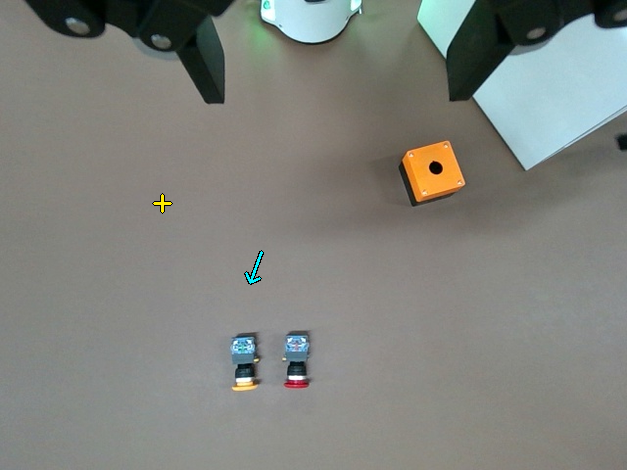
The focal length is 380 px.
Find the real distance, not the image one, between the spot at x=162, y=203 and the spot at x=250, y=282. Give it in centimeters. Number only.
20.2
